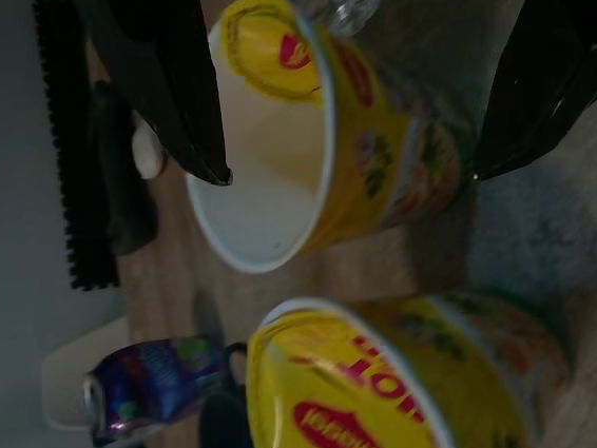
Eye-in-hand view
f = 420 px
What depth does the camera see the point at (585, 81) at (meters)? 0.07 m.
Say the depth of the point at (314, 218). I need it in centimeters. 12 cm.
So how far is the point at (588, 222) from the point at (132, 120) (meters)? 0.53 m.
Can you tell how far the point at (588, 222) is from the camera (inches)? 6 in.
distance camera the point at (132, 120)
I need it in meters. 0.55 m.
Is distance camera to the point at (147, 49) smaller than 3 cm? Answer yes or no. No.
